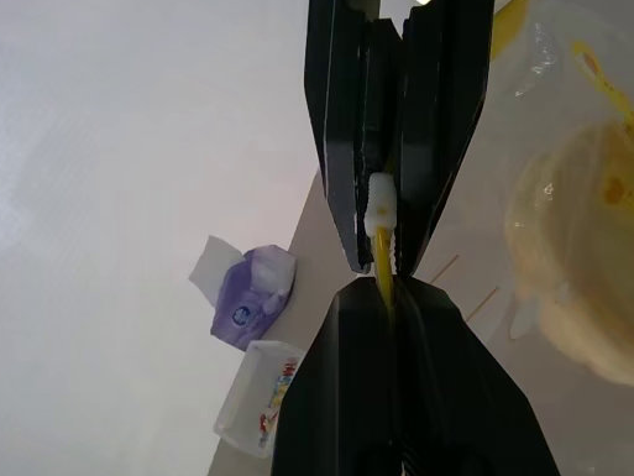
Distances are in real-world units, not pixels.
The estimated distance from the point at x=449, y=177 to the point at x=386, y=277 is 2.2 centimeters.
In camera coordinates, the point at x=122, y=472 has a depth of 77.5 centimeters.
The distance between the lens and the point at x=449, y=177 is 8.9 centimeters.
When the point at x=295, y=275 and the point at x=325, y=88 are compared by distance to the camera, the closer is the point at x=325, y=88.
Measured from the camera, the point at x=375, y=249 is 8.9 centimeters away.
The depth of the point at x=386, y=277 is 8.4 centimeters.
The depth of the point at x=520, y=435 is 5.9 centimeters.
